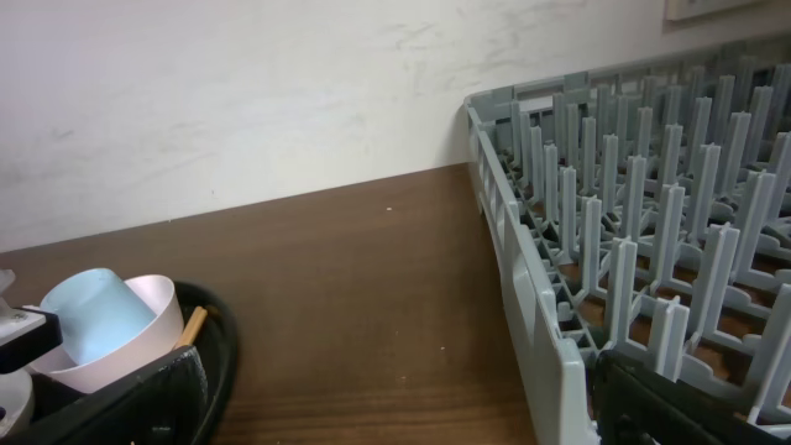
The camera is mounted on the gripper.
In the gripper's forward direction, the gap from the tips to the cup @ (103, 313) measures 19 cm.
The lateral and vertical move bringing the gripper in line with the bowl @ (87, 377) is 24 cm to the left and 17 cm down.
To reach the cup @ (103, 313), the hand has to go left.
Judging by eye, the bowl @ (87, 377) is 32 cm from the camera.
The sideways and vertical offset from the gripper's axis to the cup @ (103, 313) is 24 cm to the left and 14 cm down.
